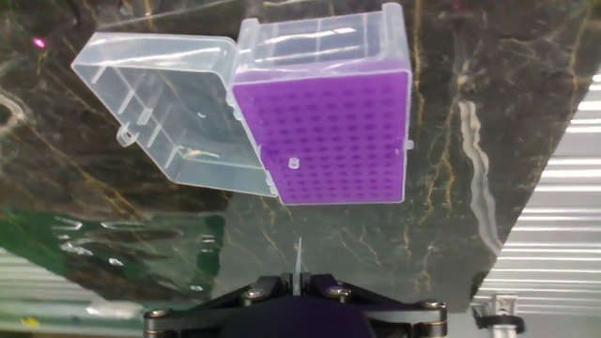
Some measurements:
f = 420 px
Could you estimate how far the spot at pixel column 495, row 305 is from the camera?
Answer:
60.4 cm
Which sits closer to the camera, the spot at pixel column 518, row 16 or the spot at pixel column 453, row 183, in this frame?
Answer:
the spot at pixel column 518, row 16
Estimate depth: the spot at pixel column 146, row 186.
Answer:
37.8 cm
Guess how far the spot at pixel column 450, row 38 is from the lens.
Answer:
22.0 cm
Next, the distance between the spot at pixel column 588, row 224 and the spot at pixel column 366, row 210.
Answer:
20.6 cm
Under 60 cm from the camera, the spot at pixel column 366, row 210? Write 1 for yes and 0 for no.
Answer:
1
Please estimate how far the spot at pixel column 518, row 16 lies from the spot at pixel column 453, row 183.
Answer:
16.4 cm
